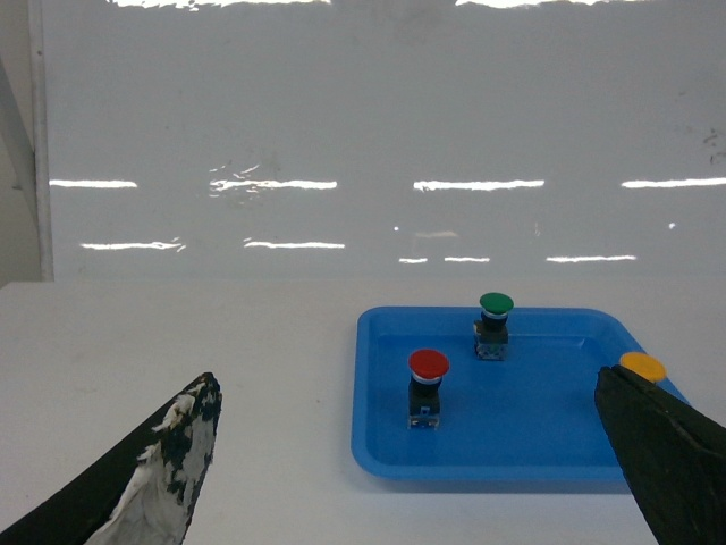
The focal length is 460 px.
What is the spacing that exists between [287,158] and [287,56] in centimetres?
15.7

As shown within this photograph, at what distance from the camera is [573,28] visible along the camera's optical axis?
701 millimetres

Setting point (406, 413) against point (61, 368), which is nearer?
point (406, 413)

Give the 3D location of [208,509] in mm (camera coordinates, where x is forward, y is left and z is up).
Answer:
(375, 132, -185)

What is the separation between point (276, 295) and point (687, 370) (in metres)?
0.54

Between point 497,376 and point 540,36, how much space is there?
21.14 inches

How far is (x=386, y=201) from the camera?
2.375 ft

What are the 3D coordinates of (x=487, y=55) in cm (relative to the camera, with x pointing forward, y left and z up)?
(70.4, -18.3, 35.6)

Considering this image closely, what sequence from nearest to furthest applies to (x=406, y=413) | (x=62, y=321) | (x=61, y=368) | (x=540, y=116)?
(x=406, y=413)
(x=61, y=368)
(x=62, y=321)
(x=540, y=116)

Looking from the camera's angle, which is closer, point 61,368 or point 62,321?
point 61,368

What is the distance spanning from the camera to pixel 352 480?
0.40 meters

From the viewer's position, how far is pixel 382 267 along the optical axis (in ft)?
2.41

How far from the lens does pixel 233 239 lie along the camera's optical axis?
72.9 centimetres

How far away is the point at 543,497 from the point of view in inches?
14.98

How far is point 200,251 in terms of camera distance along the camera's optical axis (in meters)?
0.73

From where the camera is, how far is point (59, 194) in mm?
728

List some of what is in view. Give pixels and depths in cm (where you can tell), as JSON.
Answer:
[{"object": "yellow button", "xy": [642, 366]}, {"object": "red button", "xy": [429, 363], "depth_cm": 41.7}, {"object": "tray", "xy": [381, 459], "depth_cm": 41.1}]

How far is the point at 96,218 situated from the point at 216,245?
0.645 feet
